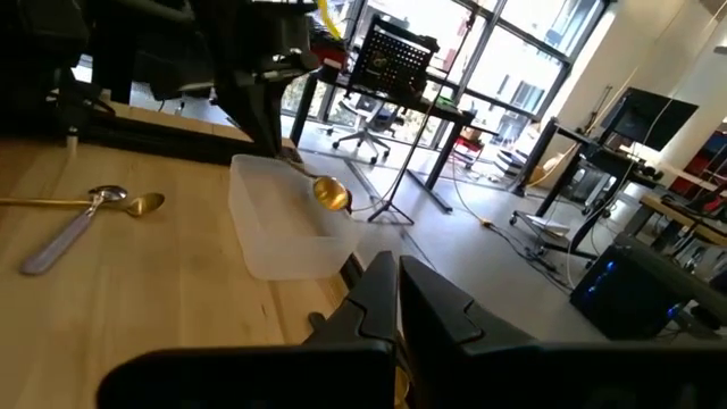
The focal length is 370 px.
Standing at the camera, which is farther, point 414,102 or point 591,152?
point 591,152

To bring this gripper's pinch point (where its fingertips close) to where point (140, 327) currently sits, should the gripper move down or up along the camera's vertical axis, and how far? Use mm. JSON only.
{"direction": "down", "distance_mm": 83}

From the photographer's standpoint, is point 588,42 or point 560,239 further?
point 588,42

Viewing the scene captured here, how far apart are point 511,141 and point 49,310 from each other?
5239mm

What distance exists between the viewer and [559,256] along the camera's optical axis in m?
3.144

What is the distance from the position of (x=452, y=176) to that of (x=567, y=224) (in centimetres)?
122.1

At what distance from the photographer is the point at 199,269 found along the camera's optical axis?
383 mm

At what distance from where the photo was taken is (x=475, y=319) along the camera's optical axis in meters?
0.066

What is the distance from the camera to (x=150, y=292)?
1.104 ft

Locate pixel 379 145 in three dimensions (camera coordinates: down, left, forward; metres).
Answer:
(-0.587, -0.090, 3.655)

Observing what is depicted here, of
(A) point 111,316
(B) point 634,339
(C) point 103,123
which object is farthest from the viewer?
(B) point 634,339

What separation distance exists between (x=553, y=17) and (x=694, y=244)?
2.897 meters

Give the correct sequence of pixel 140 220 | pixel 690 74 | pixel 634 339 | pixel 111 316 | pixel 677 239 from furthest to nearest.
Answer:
pixel 690 74
pixel 677 239
pixel 634 339
pixel 140 220
pixel 111 316

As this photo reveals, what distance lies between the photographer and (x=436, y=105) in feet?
8.708

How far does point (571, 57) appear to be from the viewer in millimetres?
4543

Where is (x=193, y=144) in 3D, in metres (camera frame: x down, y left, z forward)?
(-0.097, 0.285, 0.591)

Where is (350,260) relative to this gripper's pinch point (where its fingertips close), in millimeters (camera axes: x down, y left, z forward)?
(52, 37, 362)

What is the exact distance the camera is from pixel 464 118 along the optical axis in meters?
2.764

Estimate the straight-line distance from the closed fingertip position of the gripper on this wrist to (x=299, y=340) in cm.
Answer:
28.0

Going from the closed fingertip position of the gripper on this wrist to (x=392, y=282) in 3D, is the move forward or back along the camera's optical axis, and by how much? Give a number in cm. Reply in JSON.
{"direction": "back", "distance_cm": 2.6}

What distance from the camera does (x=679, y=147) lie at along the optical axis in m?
4.508

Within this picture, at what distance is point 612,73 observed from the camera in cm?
444.4

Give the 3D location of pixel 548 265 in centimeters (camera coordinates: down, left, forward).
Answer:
(47.8, -141.4, 293.8)

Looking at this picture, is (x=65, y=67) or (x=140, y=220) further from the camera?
(x=65, y=67)

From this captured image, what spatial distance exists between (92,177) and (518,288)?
2.505 metres

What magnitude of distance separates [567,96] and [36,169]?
16.994 feet

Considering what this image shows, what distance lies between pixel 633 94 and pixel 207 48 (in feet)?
10.222
